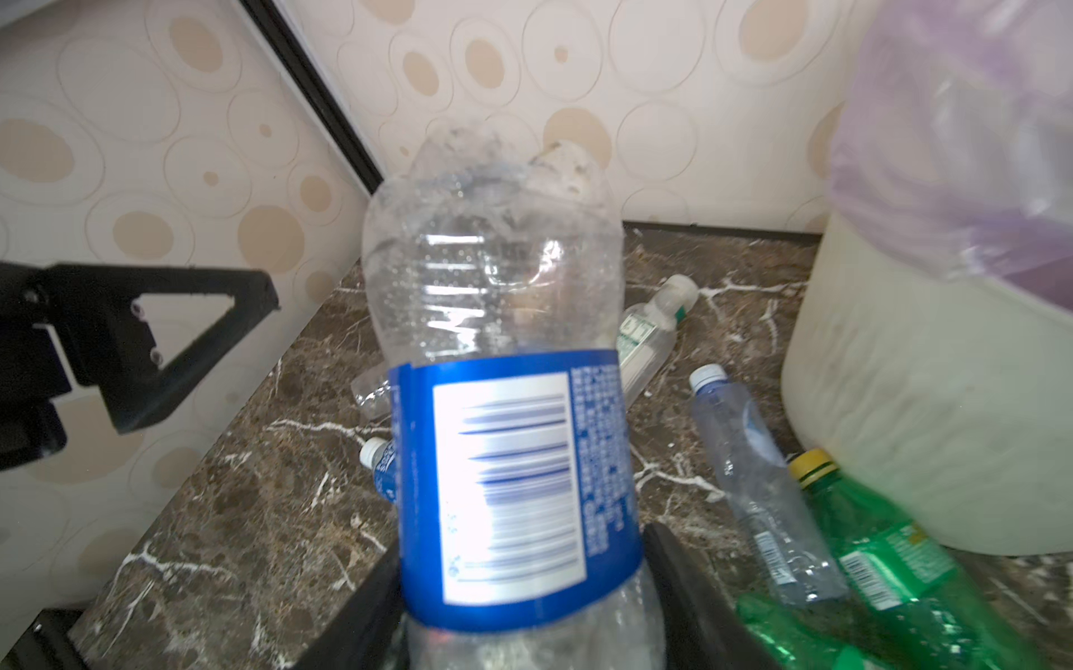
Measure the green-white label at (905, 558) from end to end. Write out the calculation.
Real size ≈ 5.5 cm
Opposite edges: (859, 591), (932, 540)
Apparent size = sqrt((932 - 859)^2 + (591 - 540)^2) = 89 px
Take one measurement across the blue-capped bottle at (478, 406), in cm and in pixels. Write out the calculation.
Real size ≈ 4.4 cm
Opposite edges: (392, 416), (621, 392)
Apparent size = sqrt((621 - 392)^2 + (416 - 392)^2) = 230 px
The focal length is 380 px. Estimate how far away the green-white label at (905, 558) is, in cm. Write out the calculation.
Distance = focal length * real size / apparent size = 380 * 5.5 / 89 = 23.5 cm
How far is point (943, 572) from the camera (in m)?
0.235
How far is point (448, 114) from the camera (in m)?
0.588
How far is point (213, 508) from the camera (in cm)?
48.1
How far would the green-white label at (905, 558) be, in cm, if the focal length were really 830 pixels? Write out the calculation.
Distance = focal length * real size / apparent size = 830 * 5.5 / 89 = 51.3 cm
